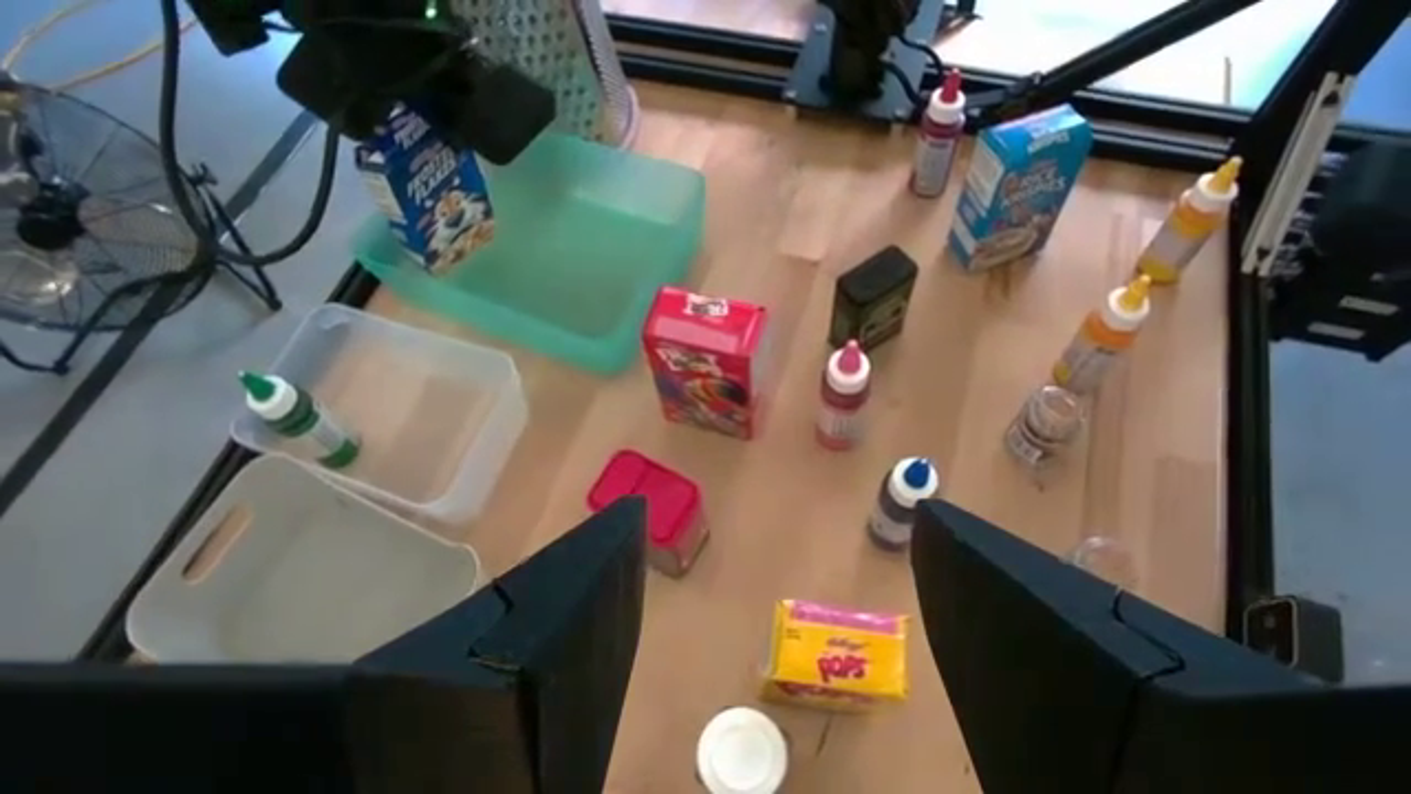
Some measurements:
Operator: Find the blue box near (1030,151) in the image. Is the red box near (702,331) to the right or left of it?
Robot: left
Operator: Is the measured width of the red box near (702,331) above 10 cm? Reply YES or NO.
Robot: NO
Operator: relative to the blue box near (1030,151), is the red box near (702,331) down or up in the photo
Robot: down
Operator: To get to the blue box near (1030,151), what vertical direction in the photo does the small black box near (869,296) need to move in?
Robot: up
